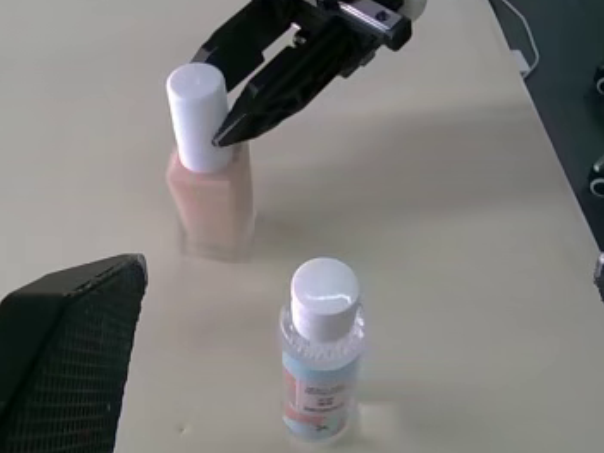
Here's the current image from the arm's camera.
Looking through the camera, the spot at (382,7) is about 0.280m away.
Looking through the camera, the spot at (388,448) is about 0.289m away.
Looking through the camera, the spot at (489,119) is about 0.411m away.
